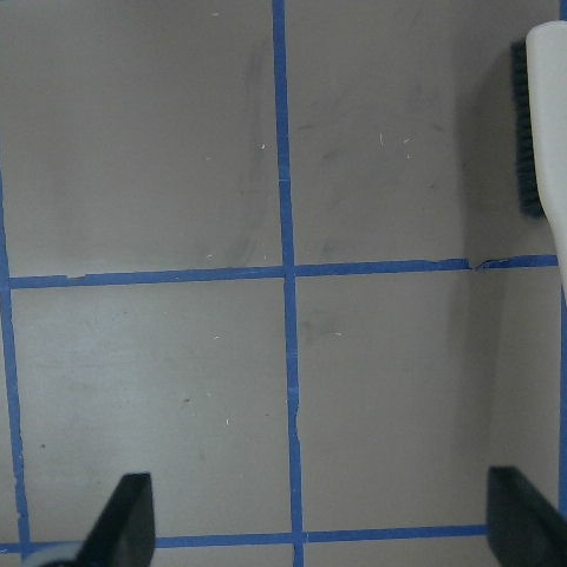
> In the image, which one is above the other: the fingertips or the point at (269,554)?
the fingertips
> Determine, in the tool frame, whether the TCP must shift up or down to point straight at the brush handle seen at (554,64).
up
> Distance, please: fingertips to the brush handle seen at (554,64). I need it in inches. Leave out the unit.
15.2
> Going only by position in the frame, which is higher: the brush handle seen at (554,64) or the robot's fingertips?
the brush handle seen at (554,64)
